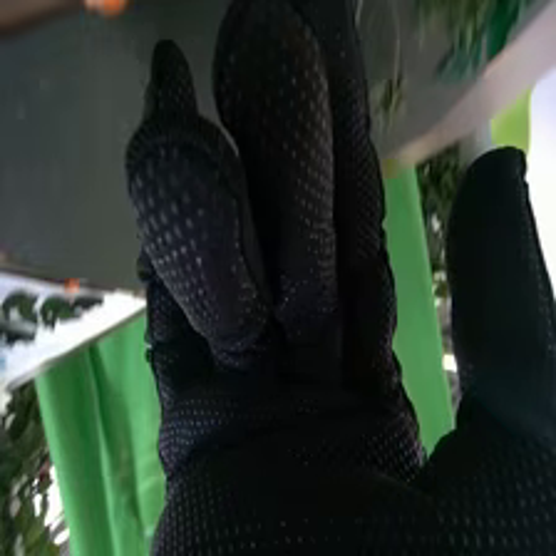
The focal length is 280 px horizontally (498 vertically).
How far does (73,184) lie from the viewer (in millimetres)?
138

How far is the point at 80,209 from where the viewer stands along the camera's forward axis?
154 mm

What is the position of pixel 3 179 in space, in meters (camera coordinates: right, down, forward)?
(-0.116, -0.023, 0.117)

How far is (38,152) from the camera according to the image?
0.380 ft

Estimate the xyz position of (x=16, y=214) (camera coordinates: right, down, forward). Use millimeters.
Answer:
(-125, -16, 131)

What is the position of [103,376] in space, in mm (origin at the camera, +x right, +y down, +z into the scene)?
(-841, 266, 1317)

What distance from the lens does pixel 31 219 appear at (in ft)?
0.46

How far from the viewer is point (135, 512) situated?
1.31 m

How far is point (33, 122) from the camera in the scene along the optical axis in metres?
0.11

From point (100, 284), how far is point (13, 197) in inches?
4.51

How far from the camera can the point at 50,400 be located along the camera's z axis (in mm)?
1300

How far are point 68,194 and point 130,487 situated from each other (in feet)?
4.73

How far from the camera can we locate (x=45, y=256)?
16.9 cm

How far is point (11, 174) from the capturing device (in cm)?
11.6

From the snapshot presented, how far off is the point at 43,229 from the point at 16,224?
15 mm
